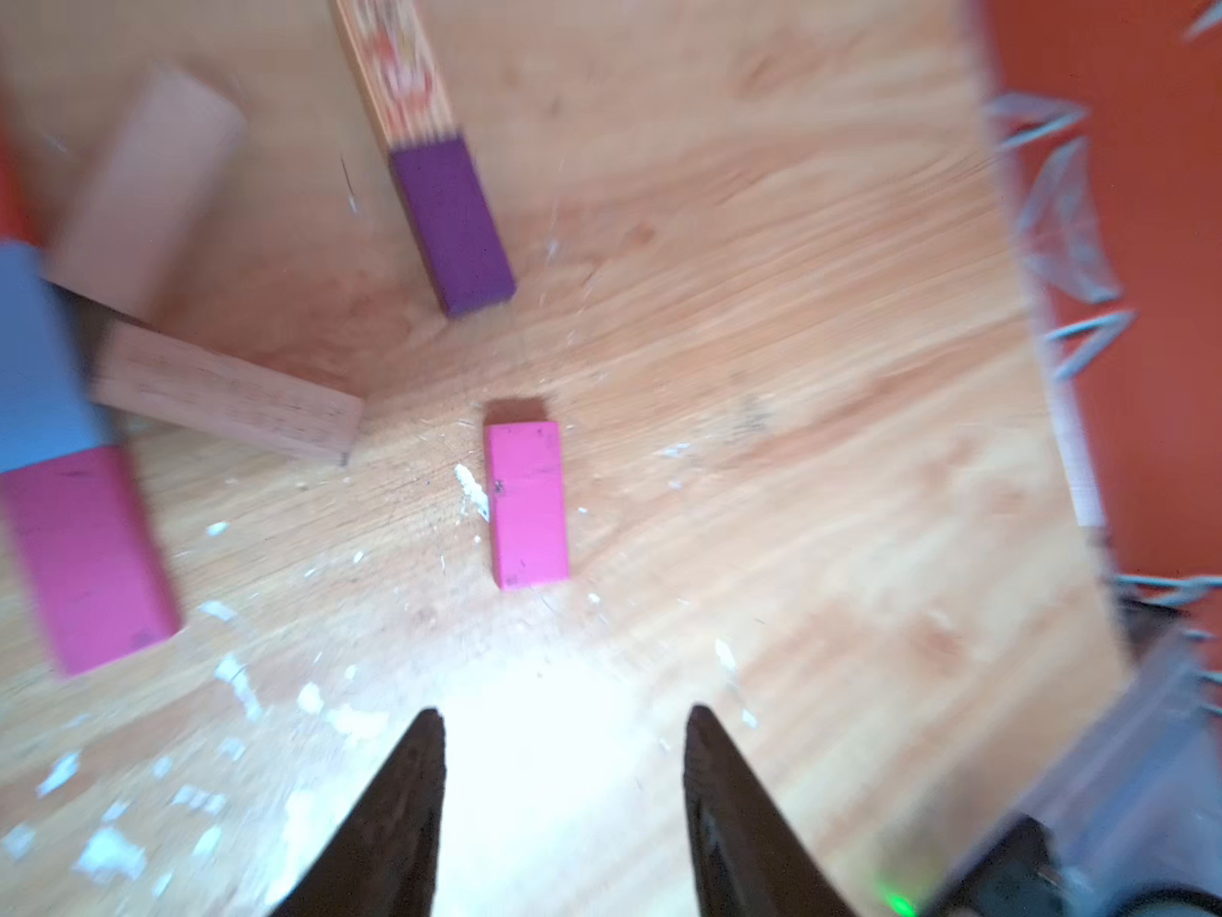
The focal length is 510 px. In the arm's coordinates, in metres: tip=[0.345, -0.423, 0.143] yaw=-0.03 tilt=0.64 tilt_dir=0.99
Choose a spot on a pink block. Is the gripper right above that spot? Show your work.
Pink block: pixel (526, 506)
Where the gripper would land: (454, 594)
Gap right in the image ≈ 0.027 m
Gap up in the image ≈ 0.034 m
Image right, in the arm's axes = (cos(yaw), sin(yaw)) = (cos(-0.03), sin(-0.03)) = (1.000, -0.030)
Image up, in the arm's axes = (-sin(yaw), cos(yaw)) = (0.030, 1.000)
Move = gap right · image right + gap up · image up = 0.027 · (1.000, -0.030) + 0.034 · (0.030, 1.000) = (0.028, 0.033) m
Target = tip + move = (0.345, -0.423) + (0.028, 0.033) = (0.373, -0.390) m
Distance to move = √(0.028² + 0.033²) = 0.043 m
Lined up (within 0.02 m)? 0.043 ≥ 0.02, so no
